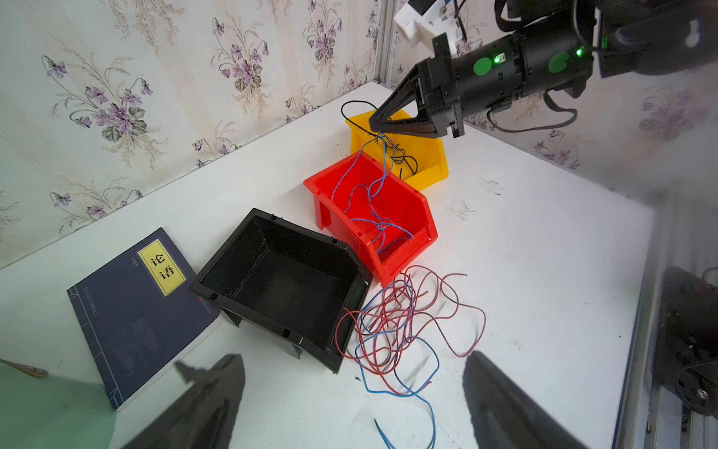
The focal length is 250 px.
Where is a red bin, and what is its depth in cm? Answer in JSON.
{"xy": [400, 204], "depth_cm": 40.6}
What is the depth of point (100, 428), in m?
0.246
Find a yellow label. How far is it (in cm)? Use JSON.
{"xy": [160, 264], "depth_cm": 36.1}
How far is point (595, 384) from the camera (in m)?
0.301
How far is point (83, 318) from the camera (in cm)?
31.6
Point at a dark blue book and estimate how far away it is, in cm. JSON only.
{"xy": [143, 318], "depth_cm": 31.7}
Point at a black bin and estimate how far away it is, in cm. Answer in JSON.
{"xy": [282, 275], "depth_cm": 36.7}
